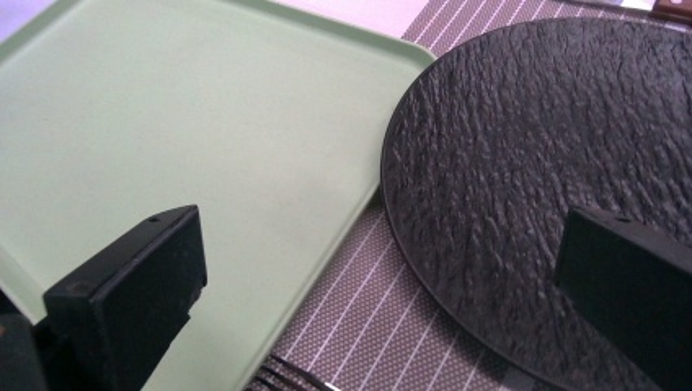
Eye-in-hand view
(1) In terms of distance to the camera, which is greater: the surface at column 392, row 292 or the surface at column 534, row 329? Return JSON.
Solution: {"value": "surface at column 392, row 292"}
(2) In terms of distance to the camera, which is greater: the plate seen at column 541, row 163 or the flat pale-green rectangular plastic tray seen at column 165, row 155? Return JSON.
Solution: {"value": "flat pale-green rectangular plastic tray"}
(3) In terms of distance to the camera, which is greater: the surface at column 614, row 232 or the surface at column 457, row 310? Return JSON.
Solution: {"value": "surface at column 457, row 310"}
